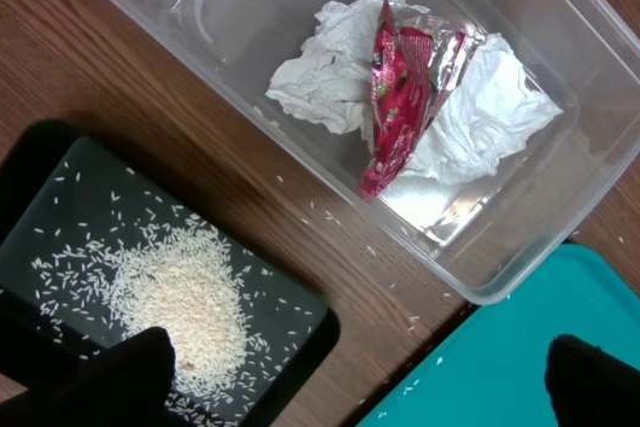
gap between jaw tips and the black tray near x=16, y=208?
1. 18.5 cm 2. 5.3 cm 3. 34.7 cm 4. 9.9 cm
3.
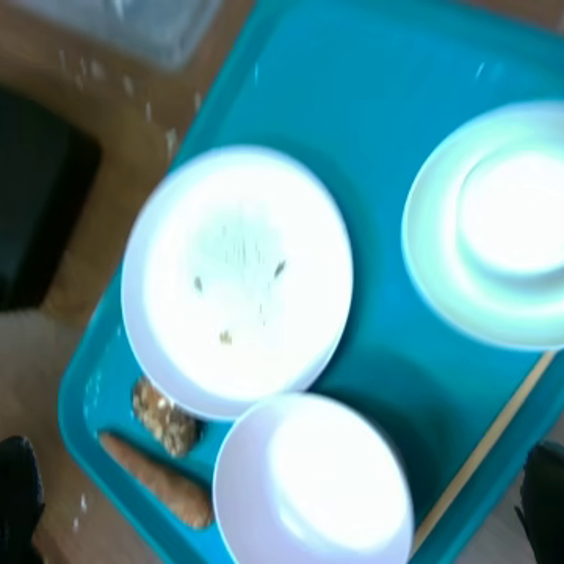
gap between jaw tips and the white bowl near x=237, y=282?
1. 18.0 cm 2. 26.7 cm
2.
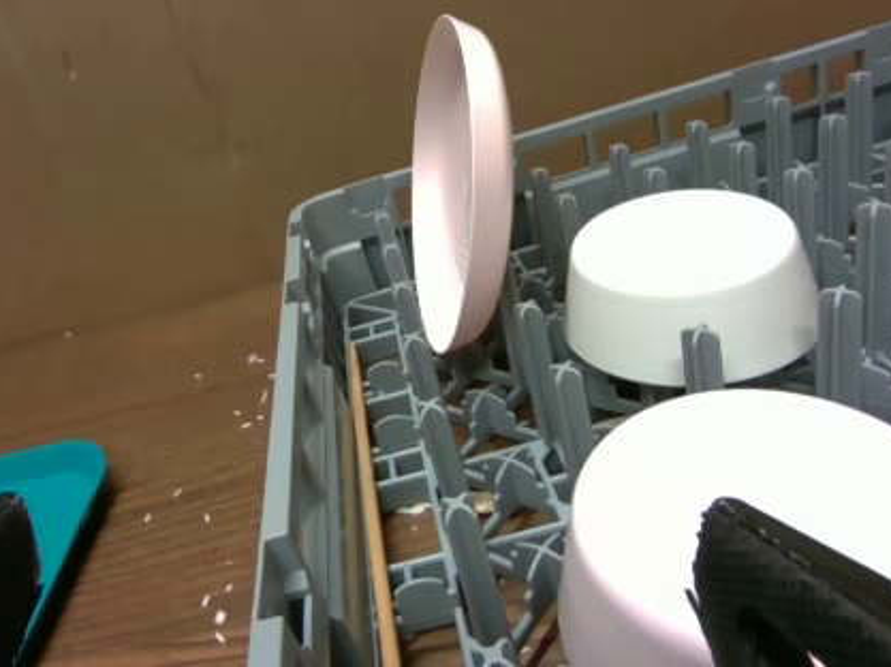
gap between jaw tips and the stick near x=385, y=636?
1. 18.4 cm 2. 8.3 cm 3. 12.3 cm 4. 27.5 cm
1.
